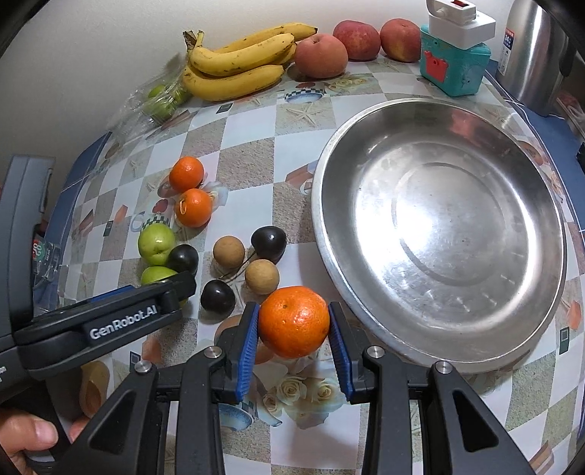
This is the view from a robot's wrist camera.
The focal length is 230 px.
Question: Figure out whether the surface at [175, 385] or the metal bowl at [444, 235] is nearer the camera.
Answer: The surface at [175, 385].

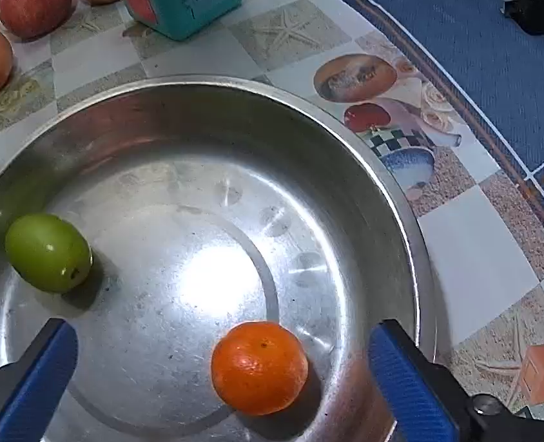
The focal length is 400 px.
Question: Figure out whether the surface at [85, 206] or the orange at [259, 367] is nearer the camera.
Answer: The orange at [259, 367].

